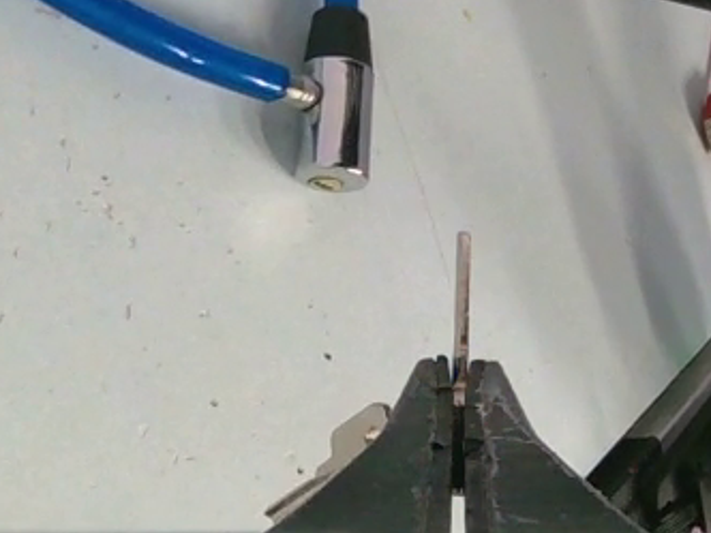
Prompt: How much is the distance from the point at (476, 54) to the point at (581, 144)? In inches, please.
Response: 3.3 in

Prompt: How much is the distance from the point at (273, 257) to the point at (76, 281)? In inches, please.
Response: 2.7 in

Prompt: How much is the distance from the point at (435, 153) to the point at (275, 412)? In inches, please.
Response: 5.1 in

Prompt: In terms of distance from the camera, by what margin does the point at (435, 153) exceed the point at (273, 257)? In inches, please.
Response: 2.5 in

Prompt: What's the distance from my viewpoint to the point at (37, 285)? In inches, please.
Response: 9.9 in

